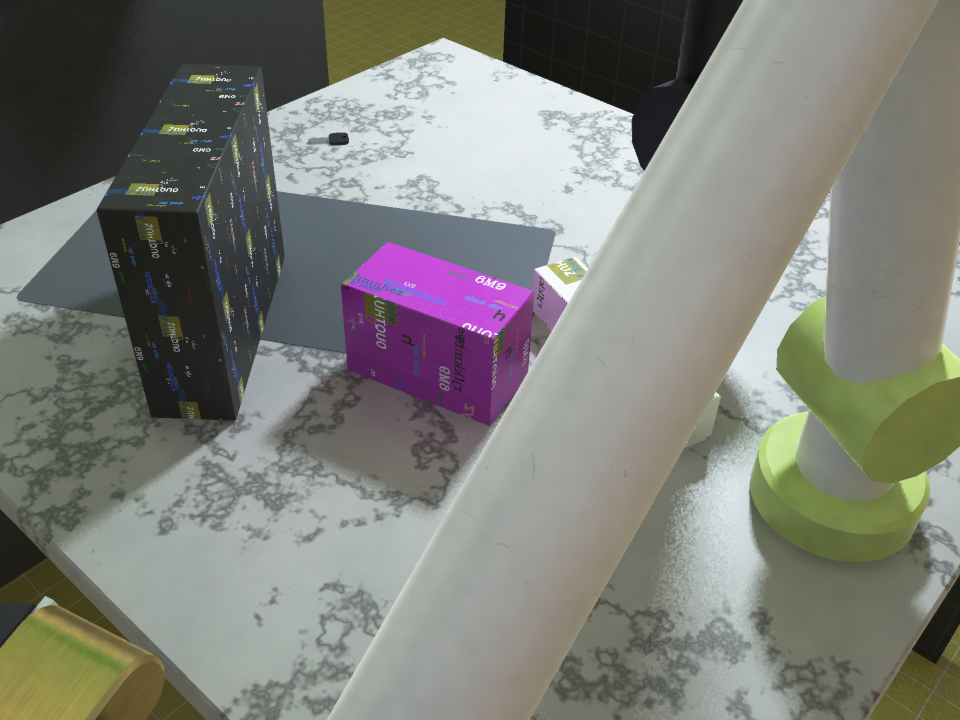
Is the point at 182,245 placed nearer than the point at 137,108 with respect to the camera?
Yes

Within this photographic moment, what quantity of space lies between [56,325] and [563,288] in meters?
0.389

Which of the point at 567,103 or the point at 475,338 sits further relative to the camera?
the point at 567,103

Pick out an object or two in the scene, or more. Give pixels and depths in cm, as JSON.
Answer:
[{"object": "key", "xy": [332, 139], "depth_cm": 98.5}]

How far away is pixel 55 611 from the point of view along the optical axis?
42.8 cm

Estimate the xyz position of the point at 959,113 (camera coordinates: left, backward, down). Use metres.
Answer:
(-0.203, -0.420, -0.104)

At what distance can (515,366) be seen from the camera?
2.289 feet

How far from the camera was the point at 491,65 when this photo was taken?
1.132 metres

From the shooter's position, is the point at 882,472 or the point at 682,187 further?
the point at 882,472

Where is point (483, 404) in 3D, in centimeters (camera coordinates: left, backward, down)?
(-0.2, -68.1, 3.0)

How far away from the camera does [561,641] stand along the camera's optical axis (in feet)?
1.091

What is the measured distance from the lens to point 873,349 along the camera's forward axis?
0.522 meters

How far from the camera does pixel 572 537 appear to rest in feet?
1.062

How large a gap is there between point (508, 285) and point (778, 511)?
9.06 inches

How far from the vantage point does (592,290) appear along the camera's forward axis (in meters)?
0.342

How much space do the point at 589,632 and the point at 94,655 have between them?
27.6cm

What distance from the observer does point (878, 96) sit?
0.346 m

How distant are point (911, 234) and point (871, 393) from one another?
0.108 meters
